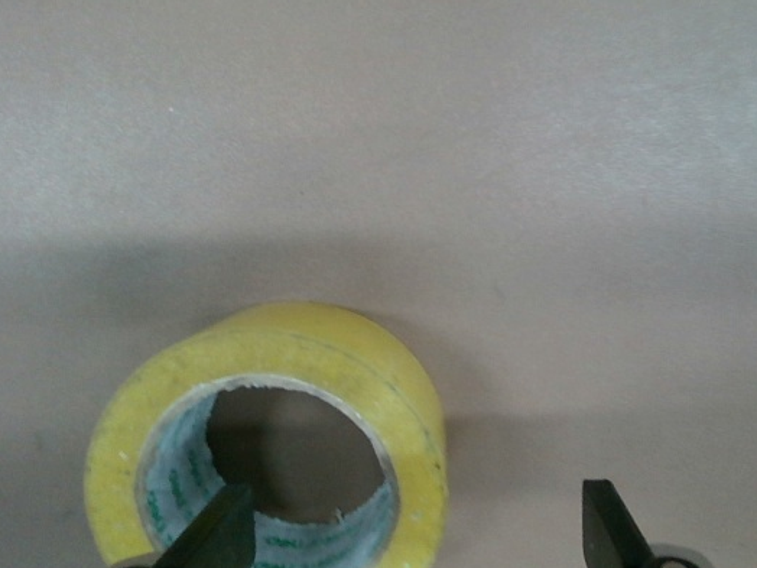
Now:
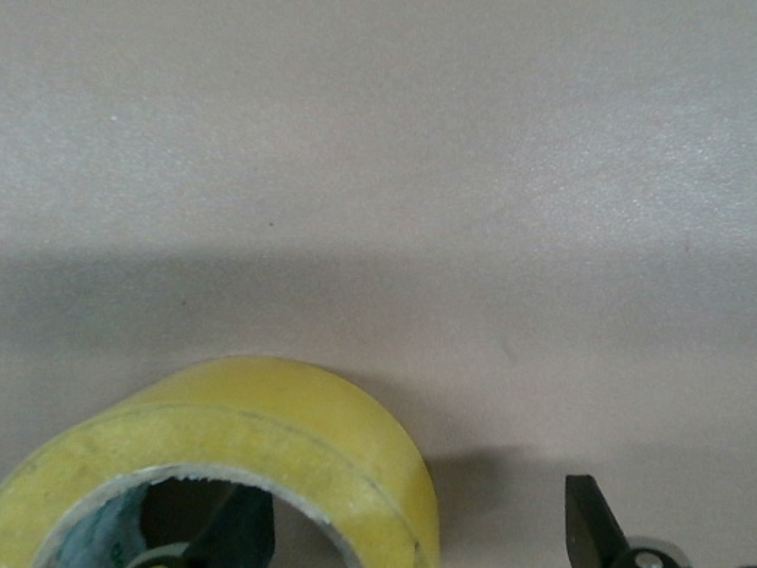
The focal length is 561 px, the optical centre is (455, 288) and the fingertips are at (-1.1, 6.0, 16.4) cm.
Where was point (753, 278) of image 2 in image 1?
[699, 225]
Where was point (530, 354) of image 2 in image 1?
[517, 294]
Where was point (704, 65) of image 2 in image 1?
[655, 48]
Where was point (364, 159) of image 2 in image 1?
[376, 137]
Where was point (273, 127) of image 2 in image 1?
[301, 113]
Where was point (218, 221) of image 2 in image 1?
[259, 191]
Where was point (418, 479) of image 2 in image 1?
[426, 390]
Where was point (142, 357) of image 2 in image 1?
[202, 303]
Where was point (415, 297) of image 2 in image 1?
[421, 248]
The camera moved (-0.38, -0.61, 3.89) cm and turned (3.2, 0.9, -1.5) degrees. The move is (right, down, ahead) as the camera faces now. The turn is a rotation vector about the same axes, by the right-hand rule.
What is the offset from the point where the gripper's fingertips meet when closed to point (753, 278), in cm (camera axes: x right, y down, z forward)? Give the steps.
Same point in image 1: (699, 225)
Lens distortion: small
With the camera's turn undone = (699, 225) rotated by (-3.2, -0.9, 1.5) degrees = (689, 263)
Parallax in x = 689 - 753 = -64 px
Pixels from centre = 689 - 455 = 234 px
Depth = (focal length * move right - pixels from centre * move ahead) / parallax = (561 * (-0.38) - 234 * 3.89) / (-64) = (-213.18 - 910.26) / (-64) = -1123.44 / (-64) = 17.6 cm
Right of the camera = (x - centre x) * depth / focal length = (753 - 455) * 17.6 / 561 = 9.3 cm
Down from the camera = (y - centre y) * depth / focal length = (278 - 288) * 17.6 / 561 = -0.3 cm
Offset = (right, down, depth) - fingertips = (9.3, -0.3, 17.6) - (-1.1, 6.0, 16.4) = (10.4, -6.3, 1.2) cm
Between the fingers? no
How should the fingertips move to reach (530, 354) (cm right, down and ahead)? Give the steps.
Same point in image 1: (517, 294)
Lens distortion: small
With the camera's turn undone = (517, 294) rotated by (-3.2, -0.9, 1.5) degrees = (508, 327)
Parallax in y = 327 - 354 = -27 px
Pixels from centre = 327 - 288 = 39 px
Depth = (focal length * move down - pixels from centre * move ahead) / parallax = (561 * (-0.61) - 39 * 3.89) / (-27) = (-342.21 - 151.71) / (-27) = -493.92 / (-27) = 18.3 cm
Right of the camera = (x - centre x) * depth / focal length = (530 - 455) * 18.3 / 561 = 2.4 cm
Down from the camera = (y - centre y) * depth / focal length = (354 - 288) * 18.3 / 561 = 2.2 cm
Offset = (right, down, depth) - fingertips = (2.4, 2.2, 18.3) - (-1.1, 6.0, 16.4) = (3.5, -3.8, 1.9) cm
Between the fingers? no
